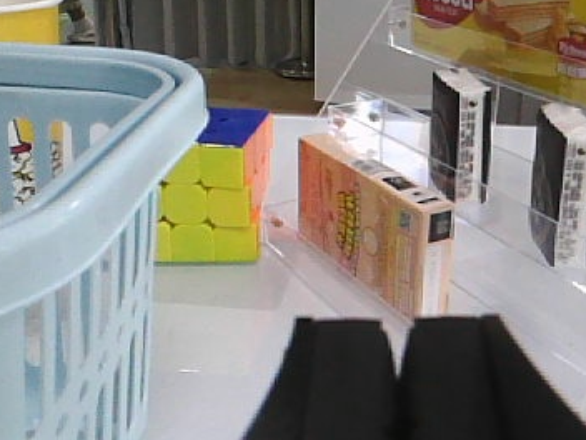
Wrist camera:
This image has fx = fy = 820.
viewer distance to the point at [501, 355]: 4.0 in
sensor-to-point at [546, 2] distance: 18.2 in
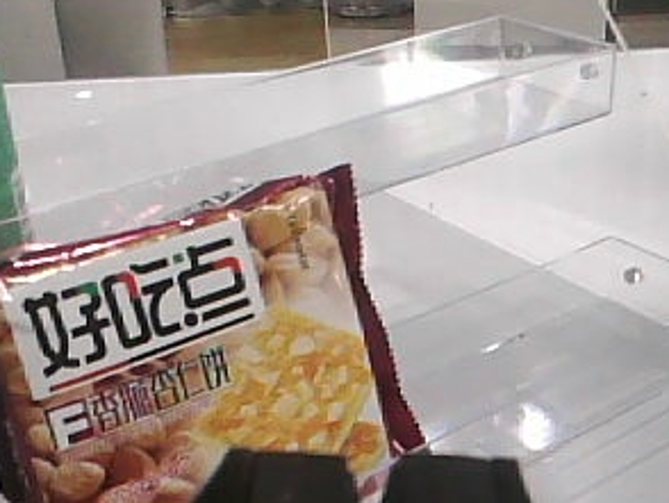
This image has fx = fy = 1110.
viewer distance to the point at [178, 413]: 13.8 in
sensor-to-point at [308, 417] distance: 14.9 in
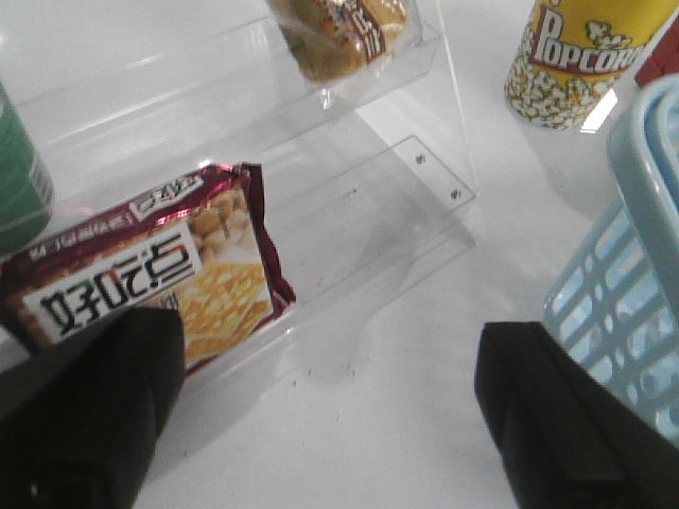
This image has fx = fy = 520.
viewer distance to the point at [524, 120]: 20.3 in
sensor-to-point at [196, 437] distance: 12.9 in
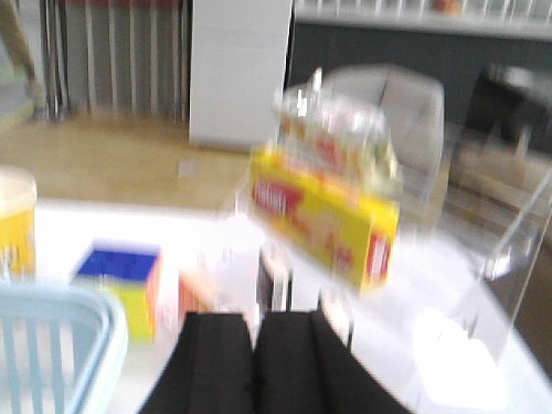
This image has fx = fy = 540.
viewer distance to the point at [479, 388]: 26.2 in
sensor-to-point at [160, 404] distance: 3.2 in
